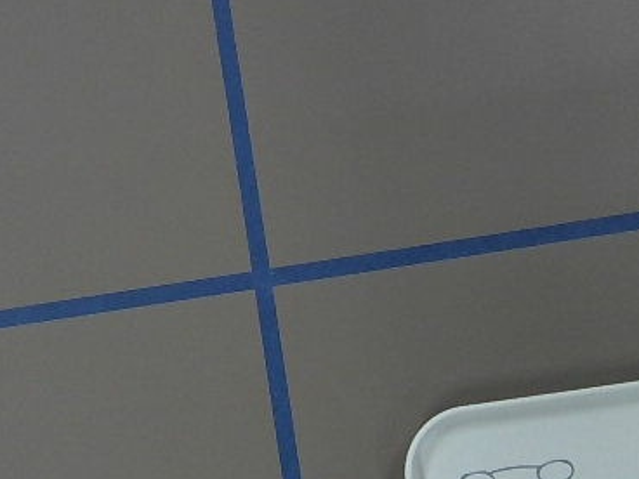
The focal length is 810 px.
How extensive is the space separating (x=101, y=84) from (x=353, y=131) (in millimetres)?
145

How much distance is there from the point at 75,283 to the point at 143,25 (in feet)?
0.500

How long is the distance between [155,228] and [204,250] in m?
0.030

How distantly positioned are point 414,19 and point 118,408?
0.893 feet

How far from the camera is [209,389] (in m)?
0.429

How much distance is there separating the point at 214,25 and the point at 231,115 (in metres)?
0.054

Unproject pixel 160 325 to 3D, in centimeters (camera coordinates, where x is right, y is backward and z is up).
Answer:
(-8.7, -43.4, -4.7)

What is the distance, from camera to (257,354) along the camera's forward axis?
1.422 ft

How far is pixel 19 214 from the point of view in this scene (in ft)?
1.451

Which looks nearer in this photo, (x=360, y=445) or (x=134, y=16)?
(x=360, y=445)

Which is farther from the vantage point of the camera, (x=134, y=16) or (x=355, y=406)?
(x=134, y=16)

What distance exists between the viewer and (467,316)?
441 mm

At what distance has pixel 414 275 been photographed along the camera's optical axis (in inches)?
17.46

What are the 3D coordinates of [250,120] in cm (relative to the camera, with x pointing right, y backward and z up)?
(-3.9, -45.5, 6.7)

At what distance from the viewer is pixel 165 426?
0.426 metres

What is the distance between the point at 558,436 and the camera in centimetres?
42.9

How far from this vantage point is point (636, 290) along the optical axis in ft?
1.462

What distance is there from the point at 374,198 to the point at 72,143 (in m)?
0.172

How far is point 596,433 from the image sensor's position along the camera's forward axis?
429 mm

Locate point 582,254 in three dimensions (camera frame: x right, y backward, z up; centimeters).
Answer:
(14.3, -44.8, -0.8)
